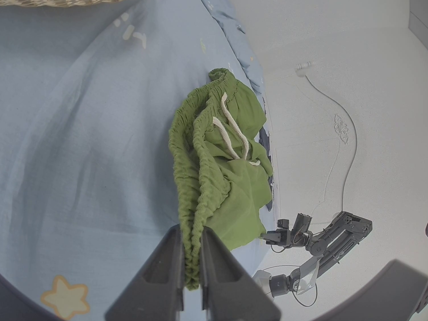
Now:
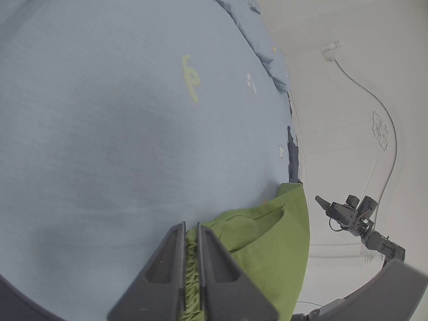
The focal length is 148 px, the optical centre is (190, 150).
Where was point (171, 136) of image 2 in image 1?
[197, 55]
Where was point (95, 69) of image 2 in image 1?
[180, 27]
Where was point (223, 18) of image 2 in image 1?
[218, 30]
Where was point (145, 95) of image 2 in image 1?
[191, 40]
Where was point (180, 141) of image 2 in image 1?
[199, 58]
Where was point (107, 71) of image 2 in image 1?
[183, 29]
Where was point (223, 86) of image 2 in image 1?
[215, 57]
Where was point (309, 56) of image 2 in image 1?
[285, 73]
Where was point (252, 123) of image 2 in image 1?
hidden
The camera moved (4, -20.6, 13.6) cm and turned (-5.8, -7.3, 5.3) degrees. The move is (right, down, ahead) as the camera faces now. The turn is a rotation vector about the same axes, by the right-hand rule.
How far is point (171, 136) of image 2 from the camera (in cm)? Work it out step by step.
Match in image 1: (197, 55)
Lens distortion: too large to triangulate
Depth ≈ 10.3 cm
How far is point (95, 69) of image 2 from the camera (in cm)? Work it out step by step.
Match in image 1: (180, 27)
Lens distortion: too large to triangulate
Depth ≈ 6.9 cm
